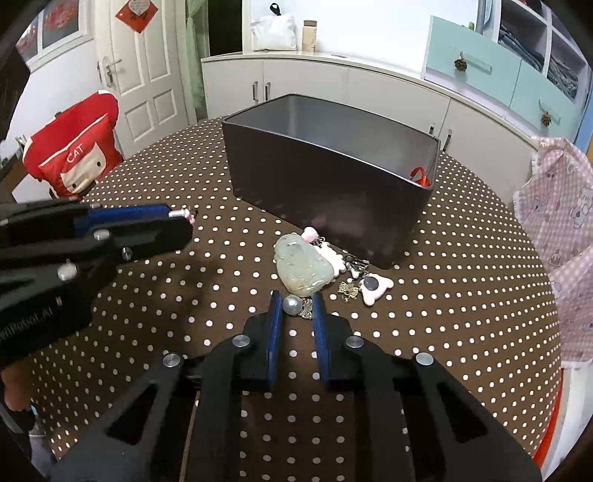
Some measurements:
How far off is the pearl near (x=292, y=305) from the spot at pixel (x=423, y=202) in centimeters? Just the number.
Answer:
8.6
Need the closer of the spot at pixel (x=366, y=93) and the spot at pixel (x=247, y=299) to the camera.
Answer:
spot at pixel (x=247, y=299)
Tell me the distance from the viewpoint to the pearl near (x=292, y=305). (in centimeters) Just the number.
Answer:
11.9
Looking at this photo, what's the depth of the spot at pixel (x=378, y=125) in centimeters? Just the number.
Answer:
16.4
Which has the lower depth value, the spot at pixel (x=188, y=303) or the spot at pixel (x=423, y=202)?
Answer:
spot at pixel (x=423, y=202)
